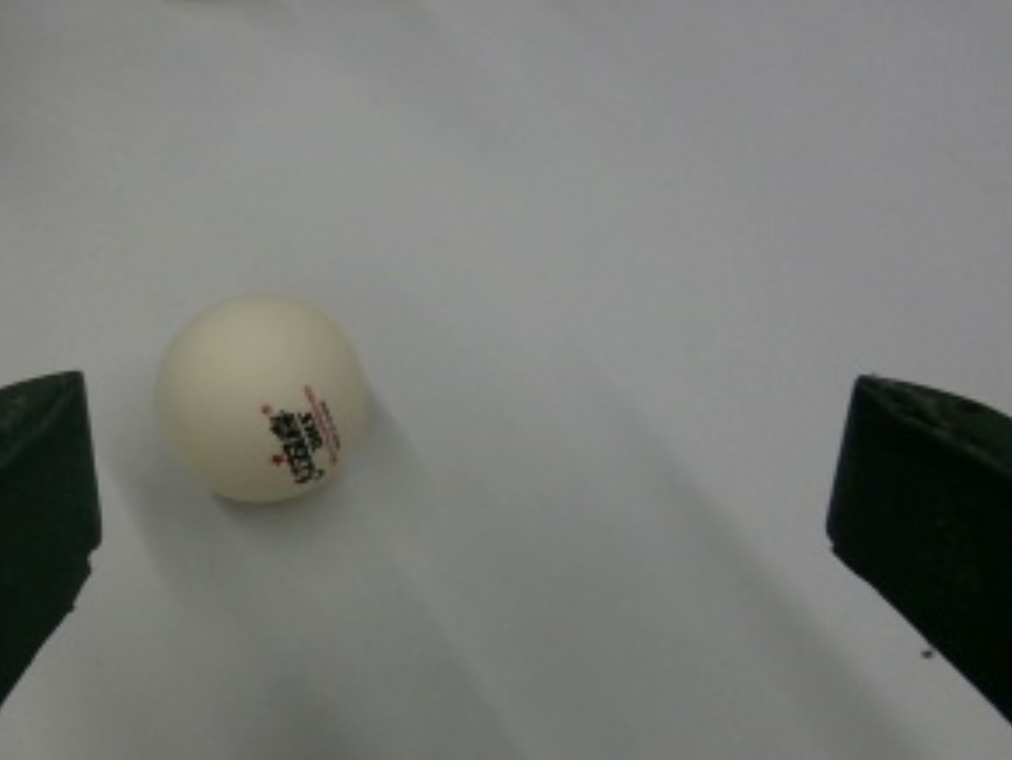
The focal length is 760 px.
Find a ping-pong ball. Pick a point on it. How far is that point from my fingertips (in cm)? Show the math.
Where the fingertips would meet: pixel (458, 397), depth ≈ 11.2 cm
Ping-pong ball: pixel (260, 390), depth ≈ 13.0 cm
Forward = object depth - fingertip depth = 13.0 - 11.2 = 1.8 cm
Right of the fingertips ≈ -3.2 cm
Down from the fingertips ≈ 0.0 cm
Distance = sqrt(forward^2 + right^2 + down^2) = sqrt(1.8^2 + (-3.2)^2 + 0.0^2) = 3.7 cm
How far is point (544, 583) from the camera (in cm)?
15.4
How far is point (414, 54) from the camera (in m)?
0.245
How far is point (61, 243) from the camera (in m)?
0.186
